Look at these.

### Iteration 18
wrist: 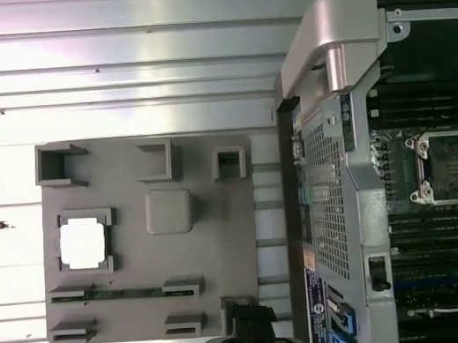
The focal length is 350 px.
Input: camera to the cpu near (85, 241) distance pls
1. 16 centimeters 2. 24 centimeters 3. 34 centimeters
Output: 3
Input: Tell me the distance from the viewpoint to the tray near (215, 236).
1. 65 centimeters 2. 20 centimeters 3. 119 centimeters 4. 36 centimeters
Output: 4
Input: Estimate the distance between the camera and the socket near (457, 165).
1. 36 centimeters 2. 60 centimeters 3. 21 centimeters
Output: 1
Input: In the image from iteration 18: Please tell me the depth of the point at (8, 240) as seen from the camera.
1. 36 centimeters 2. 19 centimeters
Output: 1

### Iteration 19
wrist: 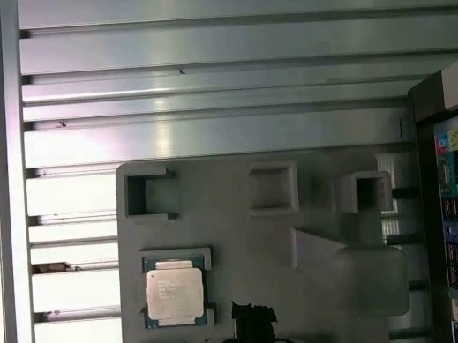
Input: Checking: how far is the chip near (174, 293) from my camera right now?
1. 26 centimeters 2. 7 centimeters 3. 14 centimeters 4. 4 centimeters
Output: 1
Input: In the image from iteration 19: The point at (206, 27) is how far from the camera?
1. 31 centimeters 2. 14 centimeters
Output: 1
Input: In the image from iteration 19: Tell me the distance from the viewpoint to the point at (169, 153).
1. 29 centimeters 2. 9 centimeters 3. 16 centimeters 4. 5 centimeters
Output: 1
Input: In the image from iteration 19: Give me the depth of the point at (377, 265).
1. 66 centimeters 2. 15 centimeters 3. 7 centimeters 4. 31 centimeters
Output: 2
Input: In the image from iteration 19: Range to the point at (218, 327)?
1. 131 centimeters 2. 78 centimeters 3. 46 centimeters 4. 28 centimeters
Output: 4
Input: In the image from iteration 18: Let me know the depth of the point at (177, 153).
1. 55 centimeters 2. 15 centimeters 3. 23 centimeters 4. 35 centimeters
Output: 4
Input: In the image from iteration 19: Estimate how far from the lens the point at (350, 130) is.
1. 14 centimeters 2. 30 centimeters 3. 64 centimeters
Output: 2
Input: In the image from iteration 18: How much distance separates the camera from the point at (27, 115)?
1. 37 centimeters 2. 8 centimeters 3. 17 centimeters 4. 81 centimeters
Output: 1
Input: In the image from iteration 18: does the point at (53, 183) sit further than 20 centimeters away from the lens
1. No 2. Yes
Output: 2
